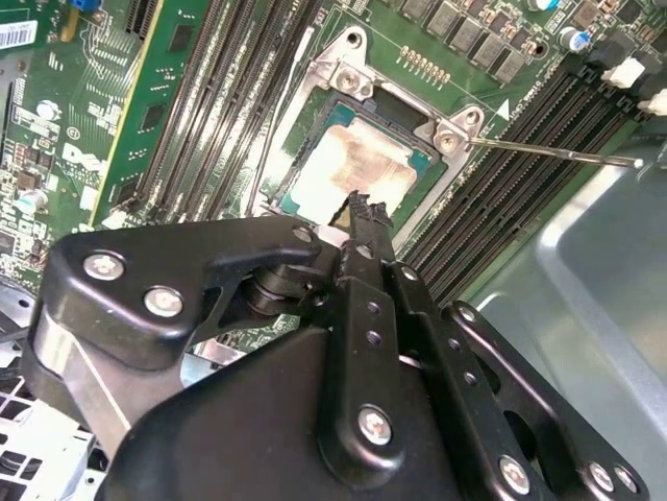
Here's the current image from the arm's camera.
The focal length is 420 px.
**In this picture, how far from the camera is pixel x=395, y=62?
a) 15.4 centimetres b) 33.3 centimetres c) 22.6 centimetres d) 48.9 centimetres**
a) 15.4 centimetres

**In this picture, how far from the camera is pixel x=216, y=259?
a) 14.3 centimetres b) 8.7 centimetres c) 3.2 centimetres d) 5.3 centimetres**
b) 8.7 centimetres

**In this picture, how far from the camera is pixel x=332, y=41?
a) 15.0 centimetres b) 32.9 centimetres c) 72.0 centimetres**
a) 15.0 centimetres

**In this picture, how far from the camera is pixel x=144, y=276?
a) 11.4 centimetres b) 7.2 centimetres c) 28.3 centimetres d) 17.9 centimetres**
b) 7.2 centimetres

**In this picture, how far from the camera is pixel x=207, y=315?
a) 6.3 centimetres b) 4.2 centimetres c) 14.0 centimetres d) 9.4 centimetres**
d) 9.4 centimetres

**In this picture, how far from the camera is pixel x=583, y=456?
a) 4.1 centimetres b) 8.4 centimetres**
b) 8.4 centimetres

